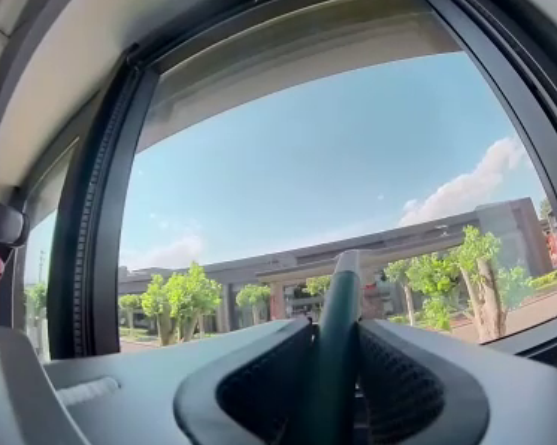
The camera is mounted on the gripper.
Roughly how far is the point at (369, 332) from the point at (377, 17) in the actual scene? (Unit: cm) ~67.9cm
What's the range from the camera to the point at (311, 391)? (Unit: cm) 8.0cm, roughly.
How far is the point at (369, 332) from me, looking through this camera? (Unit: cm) Estimated at 8.4cm.
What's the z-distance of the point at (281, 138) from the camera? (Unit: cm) Somewhere near 44.3cm.
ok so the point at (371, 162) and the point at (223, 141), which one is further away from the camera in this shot It's the point at (223, 141).
